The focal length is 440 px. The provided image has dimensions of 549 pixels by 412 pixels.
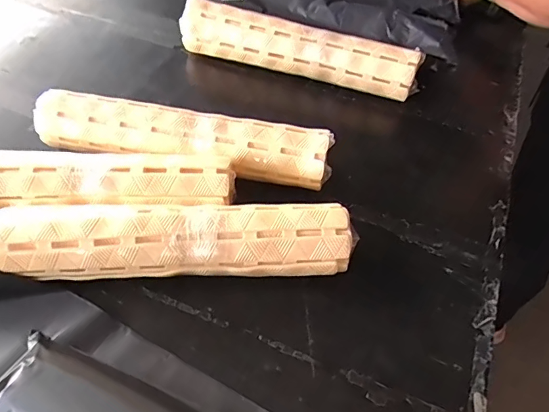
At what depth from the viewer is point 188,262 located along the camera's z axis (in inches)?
19.23

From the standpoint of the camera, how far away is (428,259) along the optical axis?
55.7 centimetres

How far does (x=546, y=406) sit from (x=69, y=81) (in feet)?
4.60

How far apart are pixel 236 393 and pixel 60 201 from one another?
0.30 metres

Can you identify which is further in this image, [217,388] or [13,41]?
[13,41]

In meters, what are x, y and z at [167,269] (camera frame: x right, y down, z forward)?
(-0.120, 0.071, 0.494)

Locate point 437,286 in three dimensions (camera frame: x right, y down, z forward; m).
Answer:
(0.197, 0.097, 0.531)

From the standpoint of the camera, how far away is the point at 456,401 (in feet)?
1.50

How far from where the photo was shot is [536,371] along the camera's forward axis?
123.7 centimetres

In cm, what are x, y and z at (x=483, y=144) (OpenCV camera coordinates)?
(31.8, -9.4, 67.0)

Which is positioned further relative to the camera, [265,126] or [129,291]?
[265,126]

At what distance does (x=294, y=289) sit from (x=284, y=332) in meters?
0.05

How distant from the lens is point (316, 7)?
0.76 m

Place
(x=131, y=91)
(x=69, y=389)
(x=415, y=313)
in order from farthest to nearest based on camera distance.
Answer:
(x=131, y=91) → (x=415, y=313) → (x=69, y=389)

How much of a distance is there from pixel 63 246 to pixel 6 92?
0.39 metres

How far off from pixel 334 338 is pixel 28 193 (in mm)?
398

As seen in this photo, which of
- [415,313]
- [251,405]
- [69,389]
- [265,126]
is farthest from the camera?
[265,126]

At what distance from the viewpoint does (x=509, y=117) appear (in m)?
0.70

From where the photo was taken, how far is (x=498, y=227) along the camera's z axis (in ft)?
1.91

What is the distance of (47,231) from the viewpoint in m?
0.47

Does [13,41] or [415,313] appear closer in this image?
[415,313]

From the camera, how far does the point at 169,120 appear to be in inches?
23.01

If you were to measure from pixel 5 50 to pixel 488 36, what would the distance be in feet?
2.94
